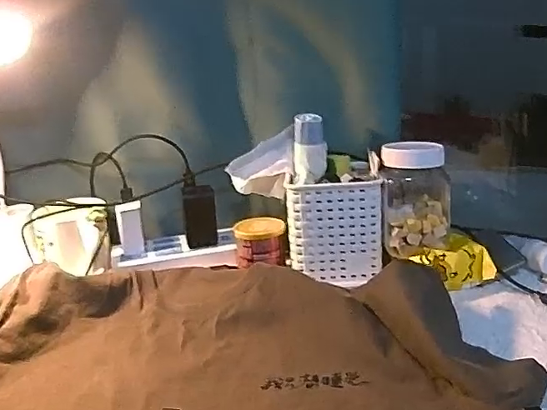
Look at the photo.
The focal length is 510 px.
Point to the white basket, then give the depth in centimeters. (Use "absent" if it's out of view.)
(x=333, y=228), 52.1 centimeters
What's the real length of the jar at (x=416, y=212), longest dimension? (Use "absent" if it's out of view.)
11.1 centimeters
